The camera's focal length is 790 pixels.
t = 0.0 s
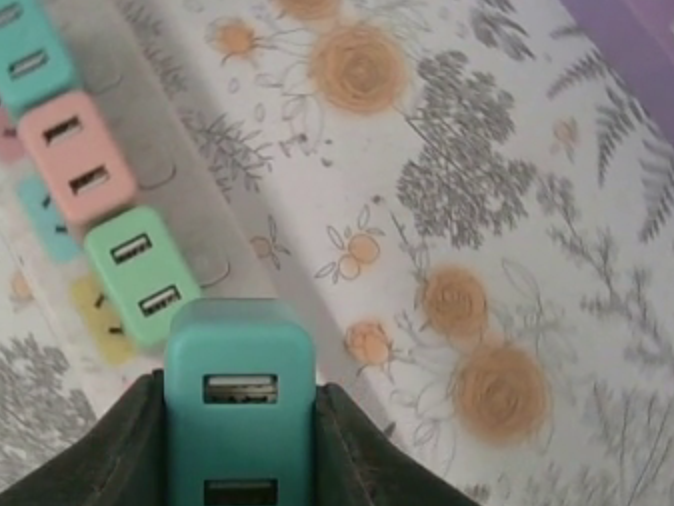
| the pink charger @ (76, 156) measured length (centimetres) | 4.0 |
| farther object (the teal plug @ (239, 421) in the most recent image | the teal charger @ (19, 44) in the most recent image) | teal charger |
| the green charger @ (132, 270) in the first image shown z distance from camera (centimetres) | 23.7 |
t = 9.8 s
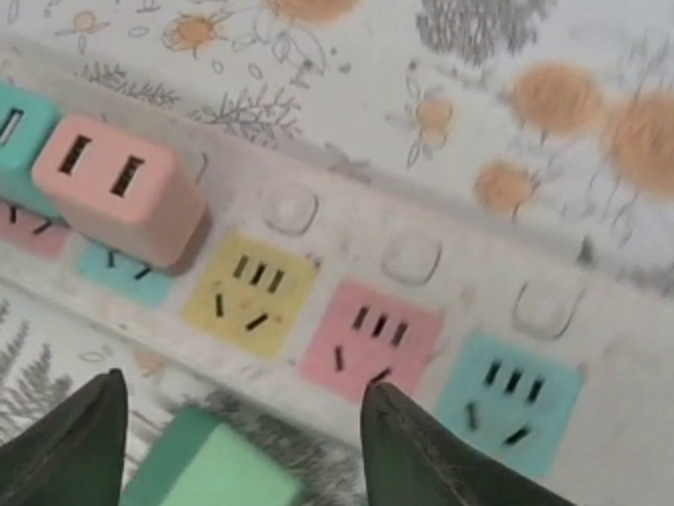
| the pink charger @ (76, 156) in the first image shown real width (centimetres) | 2.5 |
